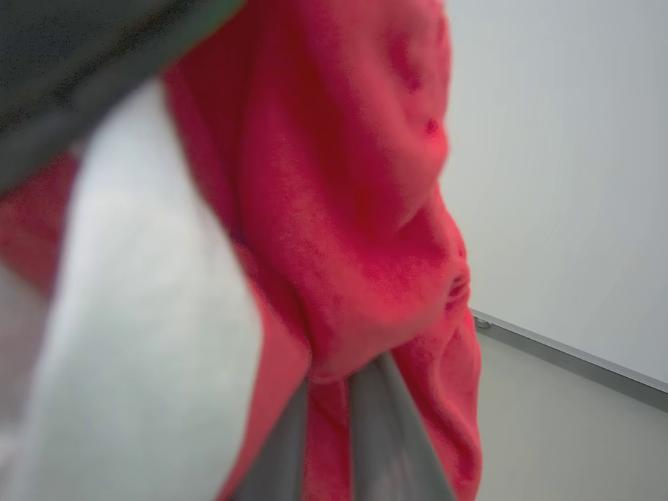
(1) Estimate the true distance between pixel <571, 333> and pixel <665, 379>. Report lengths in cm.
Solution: 15.5 centimetres
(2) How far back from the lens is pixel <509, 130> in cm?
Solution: 64.1 centimetres
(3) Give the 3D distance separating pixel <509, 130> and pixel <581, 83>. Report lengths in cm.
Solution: 12.4 centimetres
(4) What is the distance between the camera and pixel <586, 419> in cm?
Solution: 66.7 centimetres
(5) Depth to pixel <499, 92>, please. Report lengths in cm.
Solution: 62.9 centimetres
